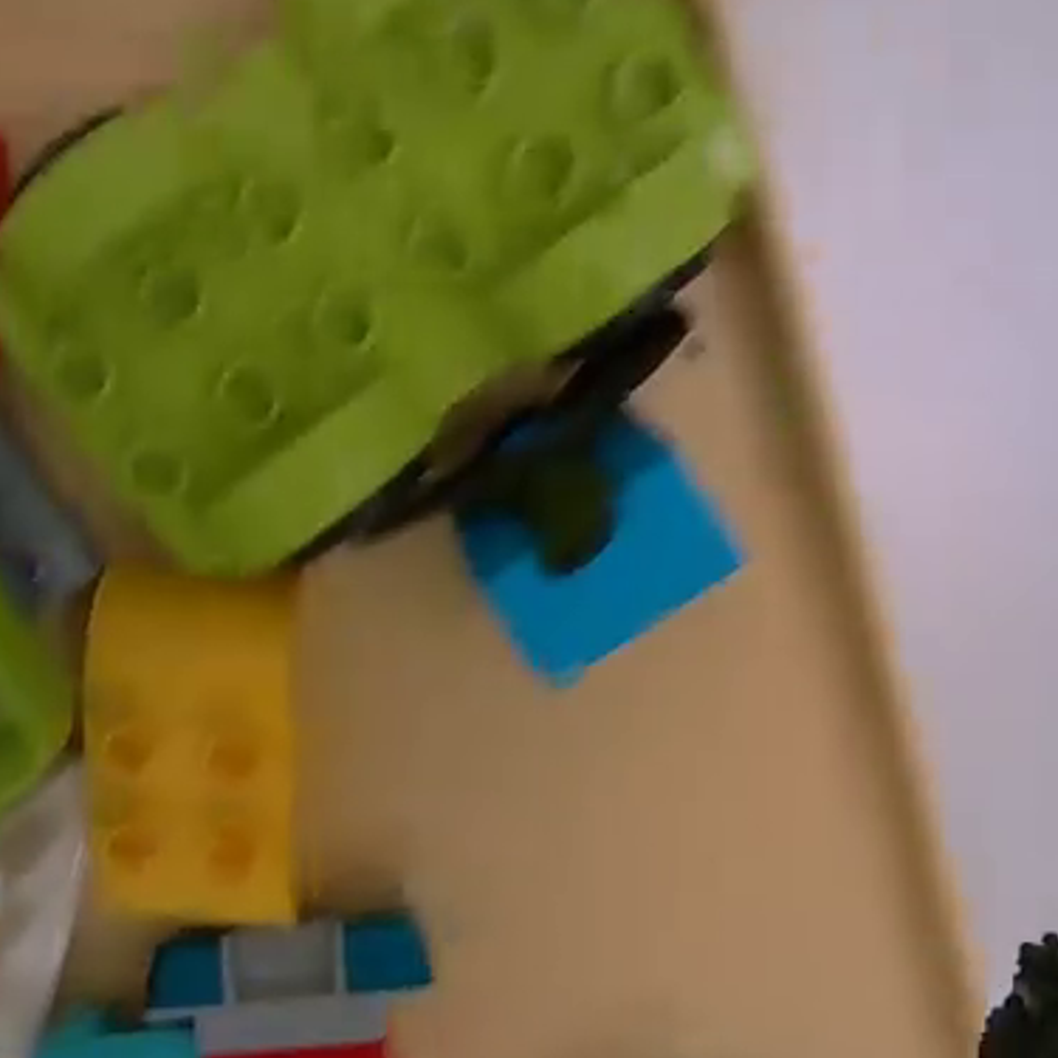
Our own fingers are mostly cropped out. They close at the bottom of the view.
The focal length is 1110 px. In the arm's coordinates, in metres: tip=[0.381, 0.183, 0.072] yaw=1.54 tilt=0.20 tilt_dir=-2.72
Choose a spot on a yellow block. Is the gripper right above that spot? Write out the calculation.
Yellow block: pixel (187, 655)
Spot straight below the gripper: (481, 687)
Offset right in the image ≈ -0.043 m
Offset up in the image ≈ 0.012 m
Image right, in the arm's axes = (cos(yaw), sin(yaw)) = (cos(1.54), sin(1.54)) = (0.031, 1.000)
Image up, in the arm's axes = (-sin(yaw), cos(yaw)) = (-1.000, 0.031)
Move = offset right × image right + offset up × image up = -0.043 × (0.031, 1.000) + 0.012 × (-1.000, 0.031) = (-0.013, -0.043) m
Target = tip + move = (0.381, 0.183) + (-0.013, -0.043) = (0.368, 0.140) m
Distance to move = √((-0.013)² + (-0.043)²) = 0.045 m
Lined up (within 0.02 m)? 0.045 ≥ 0.02, so no
